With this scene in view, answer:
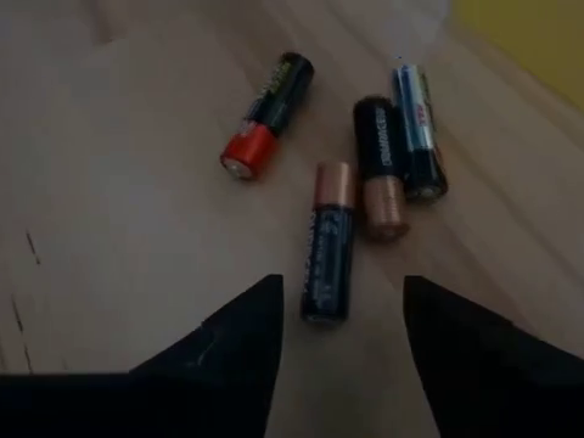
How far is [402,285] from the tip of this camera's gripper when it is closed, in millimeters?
22

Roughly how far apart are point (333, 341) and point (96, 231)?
84 mm

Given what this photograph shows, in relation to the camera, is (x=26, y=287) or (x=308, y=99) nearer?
(x=26, y=287)

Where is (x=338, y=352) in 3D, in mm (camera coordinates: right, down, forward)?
(14, 38, 113)

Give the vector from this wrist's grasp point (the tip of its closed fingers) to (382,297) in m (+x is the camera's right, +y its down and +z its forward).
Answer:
(0.013, 0.005, 0.010)

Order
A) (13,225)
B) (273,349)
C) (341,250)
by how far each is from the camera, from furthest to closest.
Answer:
(13,225)
(341,250)
(273,349)

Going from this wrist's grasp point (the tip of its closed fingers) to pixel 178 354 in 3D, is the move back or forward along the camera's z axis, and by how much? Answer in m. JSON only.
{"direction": "back", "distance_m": 0.046}

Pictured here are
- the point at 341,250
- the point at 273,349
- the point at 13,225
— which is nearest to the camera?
the point at 273,349

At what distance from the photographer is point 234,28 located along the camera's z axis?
0.167 m

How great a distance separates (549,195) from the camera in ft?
0.427

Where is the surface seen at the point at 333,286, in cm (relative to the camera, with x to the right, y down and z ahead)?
(1.2, 1.9, 10.9)

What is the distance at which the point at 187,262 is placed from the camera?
0.413 ft

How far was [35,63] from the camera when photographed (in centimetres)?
16.3

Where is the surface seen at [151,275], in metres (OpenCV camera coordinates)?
(-0.044, 0.018, 0.125)

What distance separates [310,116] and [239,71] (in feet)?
0.119

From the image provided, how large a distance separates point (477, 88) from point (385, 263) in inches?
3.23

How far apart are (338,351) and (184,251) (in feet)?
0.188

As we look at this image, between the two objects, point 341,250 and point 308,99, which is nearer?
point 341,250

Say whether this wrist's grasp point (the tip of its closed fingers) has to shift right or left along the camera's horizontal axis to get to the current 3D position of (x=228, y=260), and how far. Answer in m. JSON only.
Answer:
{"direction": "left", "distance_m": 0.035}

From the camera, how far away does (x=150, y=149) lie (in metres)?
0.144

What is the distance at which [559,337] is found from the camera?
0.112 metres

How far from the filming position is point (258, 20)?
0.169m

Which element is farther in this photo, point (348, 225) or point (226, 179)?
point (226, 179)

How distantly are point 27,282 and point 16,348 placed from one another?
0.78 inches

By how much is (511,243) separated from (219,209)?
96mm

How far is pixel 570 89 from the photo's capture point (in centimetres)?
14.7

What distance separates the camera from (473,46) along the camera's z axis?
158 mm
